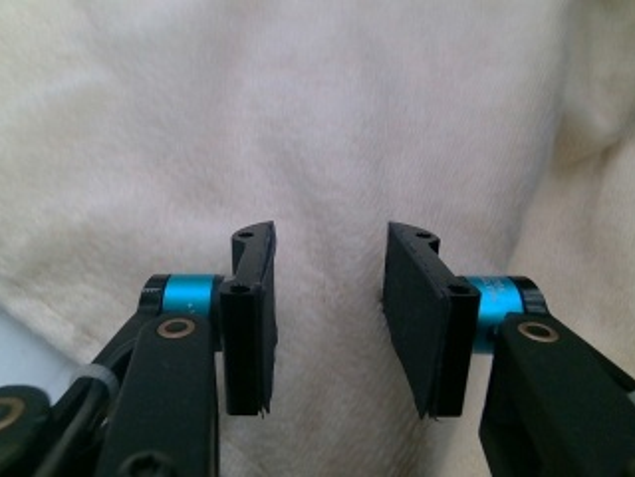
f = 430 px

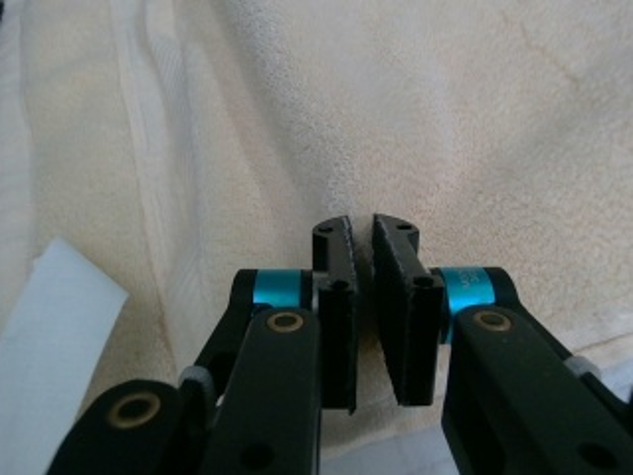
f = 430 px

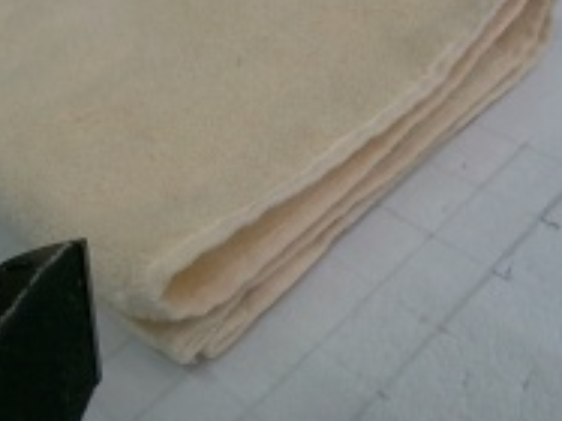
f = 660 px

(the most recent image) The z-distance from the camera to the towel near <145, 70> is 215 millimetres.
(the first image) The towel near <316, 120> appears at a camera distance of 157 millimetres.
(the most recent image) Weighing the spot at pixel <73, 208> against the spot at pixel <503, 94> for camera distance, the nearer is the spot at pixel <73, 208>.
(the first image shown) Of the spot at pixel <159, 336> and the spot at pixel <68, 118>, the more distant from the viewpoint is the spot at pixel <68, 118>.
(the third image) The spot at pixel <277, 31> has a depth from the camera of 220 millimetres.
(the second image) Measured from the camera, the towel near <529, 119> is 152 millimetres away.
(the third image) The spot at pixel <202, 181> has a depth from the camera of 173 millimetres.
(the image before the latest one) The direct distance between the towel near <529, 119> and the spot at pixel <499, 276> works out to 94 millimetres.
